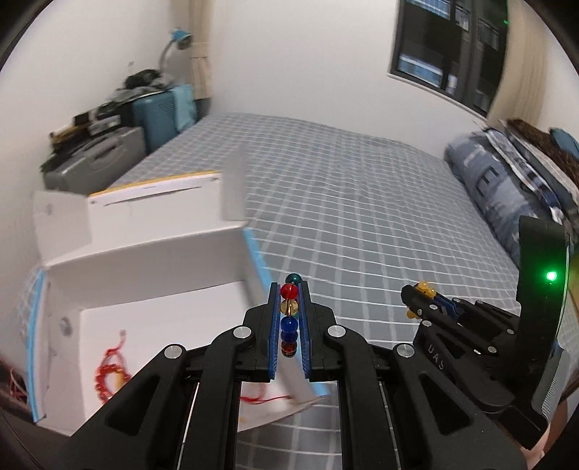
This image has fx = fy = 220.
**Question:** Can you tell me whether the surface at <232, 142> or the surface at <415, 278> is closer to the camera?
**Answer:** surface at <415, 278>

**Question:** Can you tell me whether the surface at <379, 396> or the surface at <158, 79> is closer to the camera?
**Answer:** surface at <379, 396>

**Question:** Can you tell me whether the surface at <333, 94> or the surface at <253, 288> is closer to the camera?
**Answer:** surface at <253, 288>

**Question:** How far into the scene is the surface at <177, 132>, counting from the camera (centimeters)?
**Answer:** 93.4

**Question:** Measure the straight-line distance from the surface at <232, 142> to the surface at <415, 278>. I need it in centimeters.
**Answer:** 84.5

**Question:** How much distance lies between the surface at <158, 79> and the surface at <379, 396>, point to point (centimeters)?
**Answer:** 122.9

